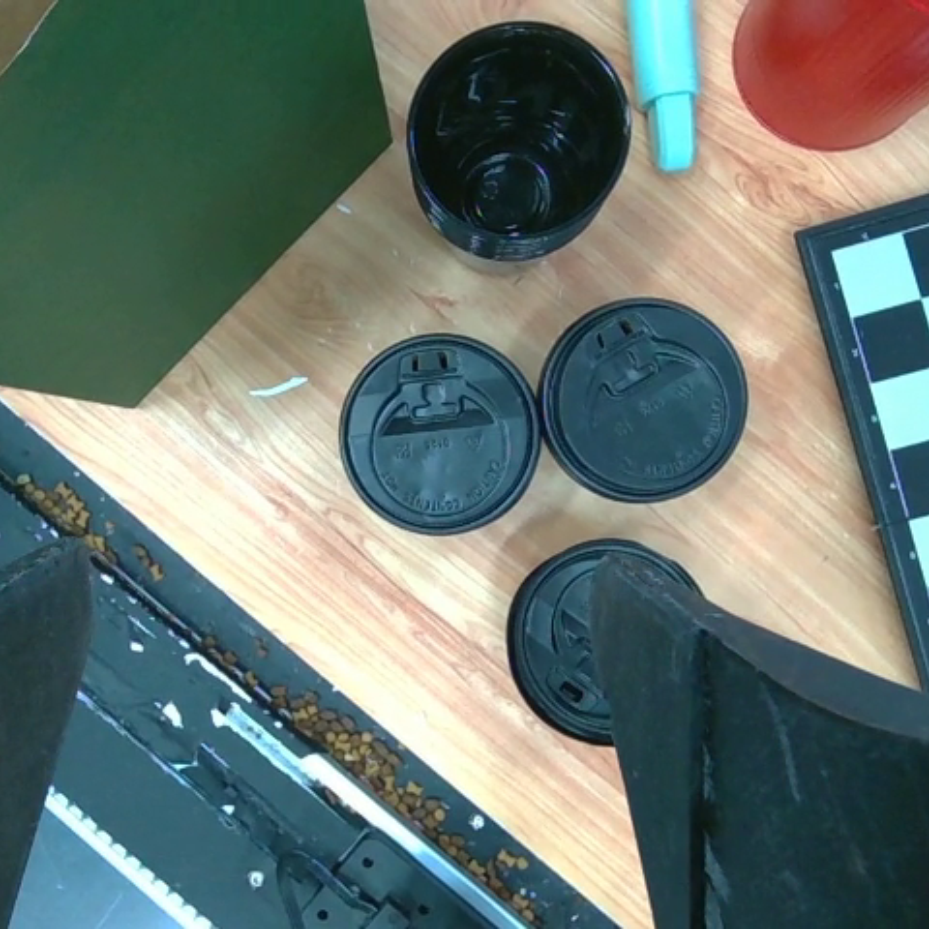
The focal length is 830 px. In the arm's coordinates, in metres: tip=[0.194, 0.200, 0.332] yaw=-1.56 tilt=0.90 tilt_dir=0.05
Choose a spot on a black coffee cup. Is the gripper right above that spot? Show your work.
Black coffee cup: pixel (519, 115)
Spot straight below the gripper: (394, 510)
Error right in the image ≈ 0.060 m
Error up in the image ≈ 0.186 m
Image right, in the arm's axes = (cos(yaw), sin(yaw)) = (cos(-1.56), sin(-1.56)) = (0.011, -1.000)
Image up, in the arm's axes = (-sin(yaw), cos(yaw)) = (1.000, 0.011)
Move = error right * image right + error up * image up = 0.060 * (0.011, -1.000) + 0.186 * (1.000, 0.011) = (0.187, -0.058) m
New position = tip + move = (0.194, 0.200) + (0.187, -0.058) = (0.381, 0.142) m
Distance to move = sqrt(0.187^2 + (-0.058)^2) = 0.196 m
Lined up (within 0.02 m)? 0.196 >= 0.02, so no
